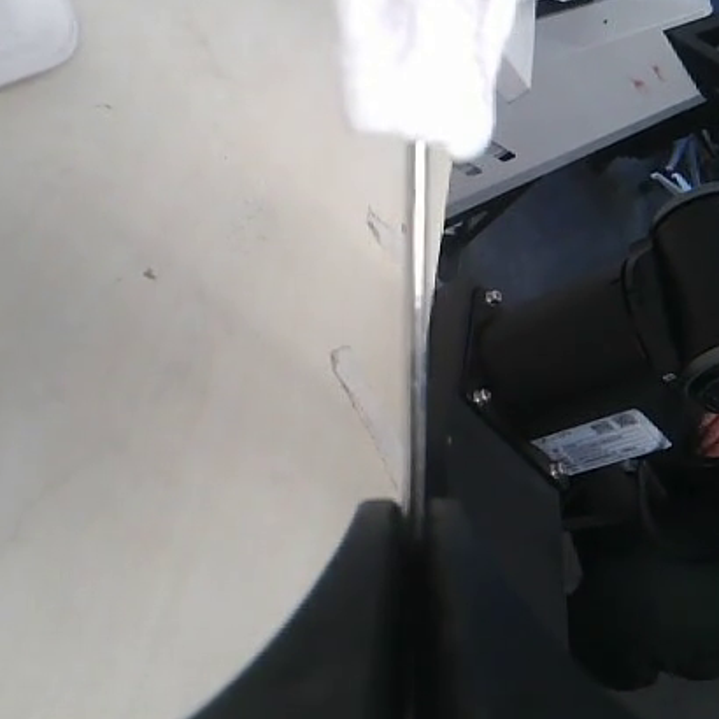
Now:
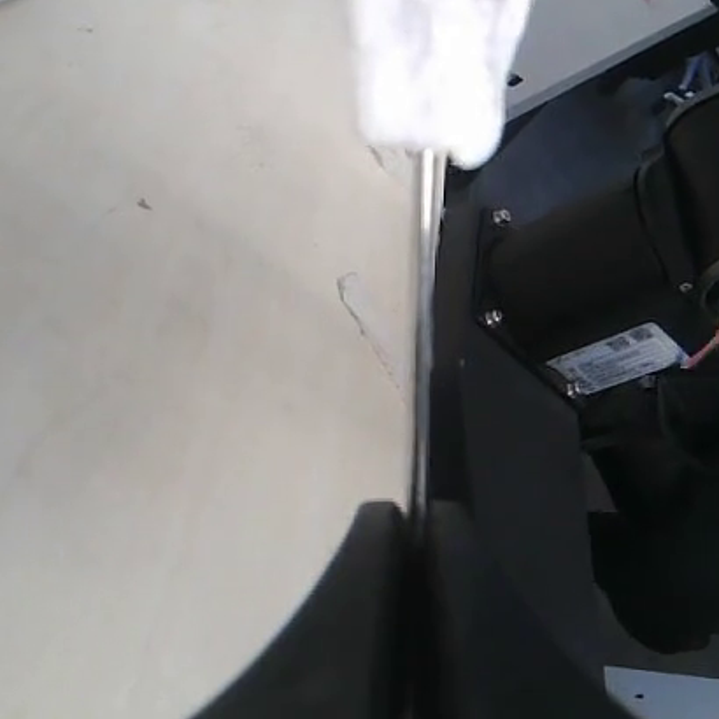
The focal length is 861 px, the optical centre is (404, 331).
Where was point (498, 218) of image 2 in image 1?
[490, 298]
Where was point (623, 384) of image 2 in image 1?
[605, 467]
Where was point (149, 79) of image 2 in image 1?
[163, 154]
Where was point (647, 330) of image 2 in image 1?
[631, 416]
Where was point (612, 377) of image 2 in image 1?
[595, 460]
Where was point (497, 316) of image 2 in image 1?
[485, 395]
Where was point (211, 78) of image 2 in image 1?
[221, 154]
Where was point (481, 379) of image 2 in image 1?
[467, 457]
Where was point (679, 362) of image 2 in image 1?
[661, 448]
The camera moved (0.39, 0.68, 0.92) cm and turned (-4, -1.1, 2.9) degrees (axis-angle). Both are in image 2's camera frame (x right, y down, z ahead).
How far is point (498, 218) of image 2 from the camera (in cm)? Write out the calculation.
In image 1: (490, 298)
Lens distortion: small
Corrected for the turn = (490, 298) rotated by (4, 1.1, -2.9) degrees = (504, 233)
Parallax in y = 233 − 218 = 15 px
Pixels from centre = 233 − 331 = -98 px
Depth = (focal length × move down − pixels from centre × move ahead) ÷ parallax = (861 × 0.68 − (-98) × 0.92) ÷ 15 = (585.48 − (-90.16)) ÷ 15 = 675.64 ÷ 15 = 45.0 cm
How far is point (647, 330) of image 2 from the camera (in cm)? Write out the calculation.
In image 1: (631, 416)
Lens distortion: small
Corrected for the turn = (631, 416) rotated by (4, 1.1, -2.9) degrees = (650, 344)
Parallax in y = 344 − 330 = 14 px
Pixels from centre = 344 − 331 = 13 px
Depth = (focal length × move down − pixels from centre × move ahead) ÷ parallax = (861 × 0.68 − 13 × 0.92) ÷ 14 = (585.48 − 11.96) ÷ 14 = 573.52 ÷ 14 = 41.0 cm
